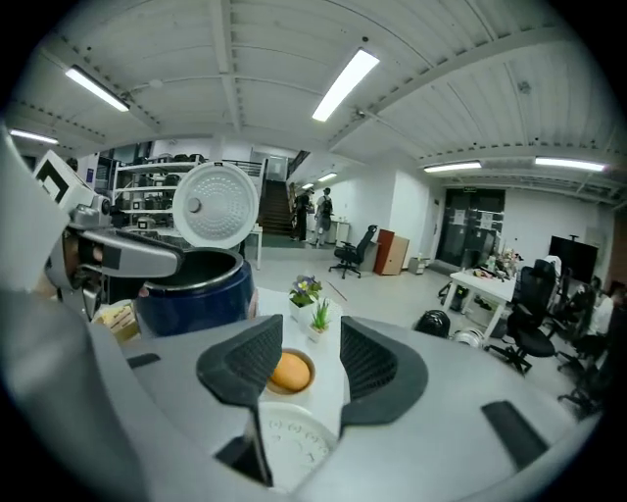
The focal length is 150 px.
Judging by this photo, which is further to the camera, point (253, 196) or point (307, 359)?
point (253, 196)

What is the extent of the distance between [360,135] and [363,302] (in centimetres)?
308.8

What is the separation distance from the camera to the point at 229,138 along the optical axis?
8.021 ft

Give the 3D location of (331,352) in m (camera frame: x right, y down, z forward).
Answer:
(0.051, 0.290, 0.348)

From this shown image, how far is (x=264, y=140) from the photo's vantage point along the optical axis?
266.8cm

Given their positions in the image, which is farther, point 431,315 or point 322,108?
point 322,108

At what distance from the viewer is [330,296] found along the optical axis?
2.072m

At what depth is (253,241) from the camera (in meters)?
3.308

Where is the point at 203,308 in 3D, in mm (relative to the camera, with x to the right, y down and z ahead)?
(-168, 96, 185)

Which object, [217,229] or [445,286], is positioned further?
[445,286]

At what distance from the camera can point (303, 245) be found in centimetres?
408.2

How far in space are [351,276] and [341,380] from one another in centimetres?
277.2

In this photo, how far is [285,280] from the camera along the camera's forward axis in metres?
2.414

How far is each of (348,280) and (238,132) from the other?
12.178 feet

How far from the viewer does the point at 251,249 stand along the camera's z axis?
124.39 inches

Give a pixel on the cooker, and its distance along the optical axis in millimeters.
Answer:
[193, 289], 188 millimeters

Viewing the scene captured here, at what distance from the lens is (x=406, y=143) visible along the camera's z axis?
238.1cm

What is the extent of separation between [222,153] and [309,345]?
3.589m

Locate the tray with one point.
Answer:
(288, 440)
